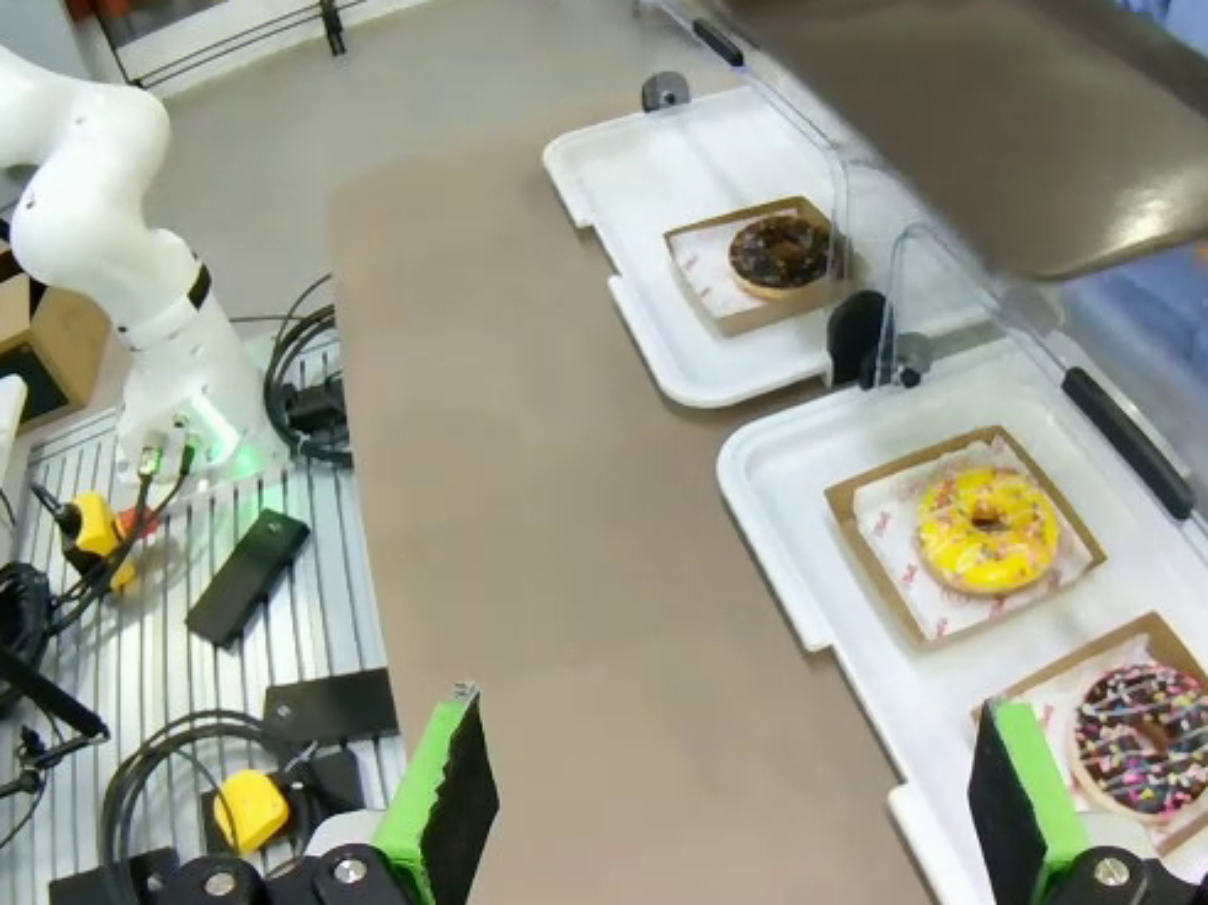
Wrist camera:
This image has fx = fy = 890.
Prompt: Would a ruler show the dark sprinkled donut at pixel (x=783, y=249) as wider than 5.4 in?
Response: No.

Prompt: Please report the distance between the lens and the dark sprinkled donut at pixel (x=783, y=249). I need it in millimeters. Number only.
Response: 752

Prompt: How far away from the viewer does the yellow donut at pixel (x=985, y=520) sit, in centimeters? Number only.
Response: 55.1

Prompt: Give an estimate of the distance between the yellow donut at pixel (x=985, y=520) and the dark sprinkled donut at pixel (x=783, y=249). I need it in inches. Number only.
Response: 12.5

